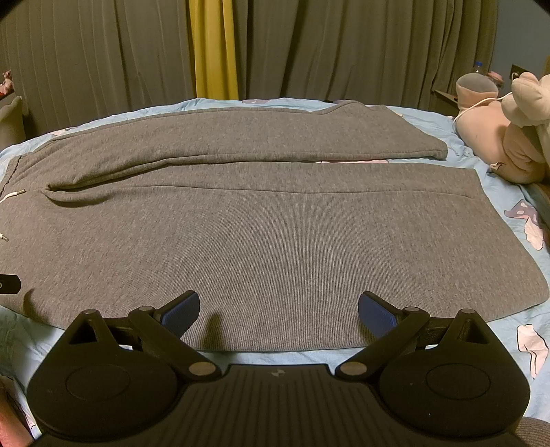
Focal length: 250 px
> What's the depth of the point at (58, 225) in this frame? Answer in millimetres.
227 millimetres
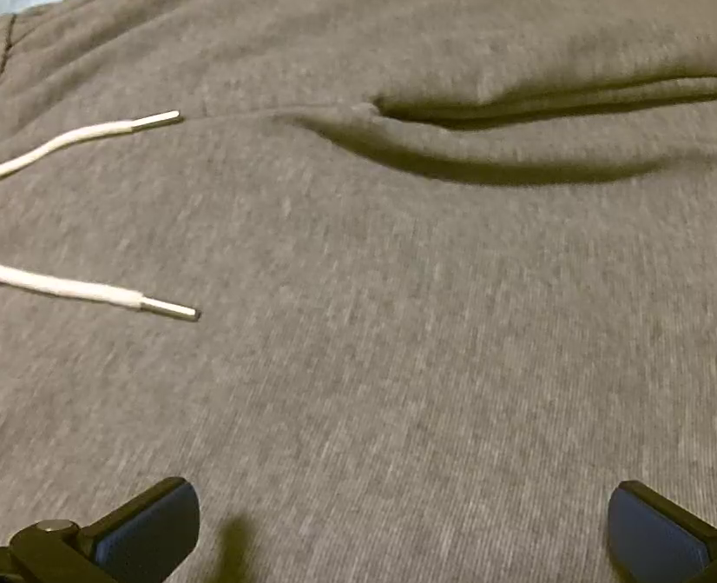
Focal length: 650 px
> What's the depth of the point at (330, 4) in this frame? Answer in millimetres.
369 millimetres
